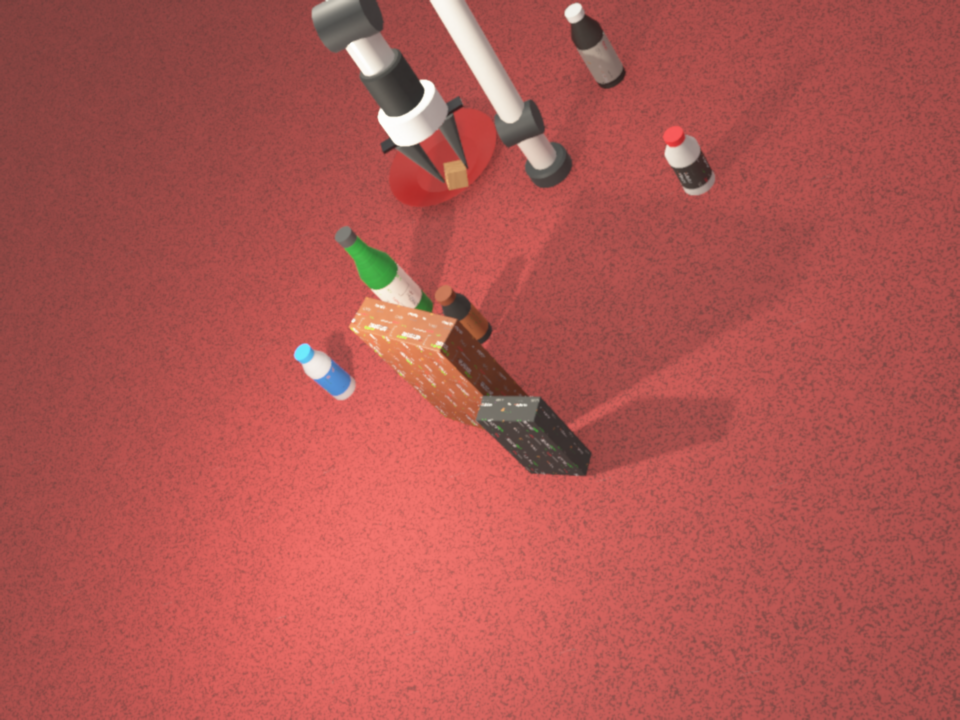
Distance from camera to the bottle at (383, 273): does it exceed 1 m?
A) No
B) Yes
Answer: B
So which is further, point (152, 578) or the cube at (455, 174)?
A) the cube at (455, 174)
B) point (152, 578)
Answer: B
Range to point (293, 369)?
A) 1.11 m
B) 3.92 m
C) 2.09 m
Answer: C
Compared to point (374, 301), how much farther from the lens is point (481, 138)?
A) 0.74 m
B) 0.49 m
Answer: B
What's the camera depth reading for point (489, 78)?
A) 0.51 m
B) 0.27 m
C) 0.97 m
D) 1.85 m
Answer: D
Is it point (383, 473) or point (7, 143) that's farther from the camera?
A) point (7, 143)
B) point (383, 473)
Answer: A
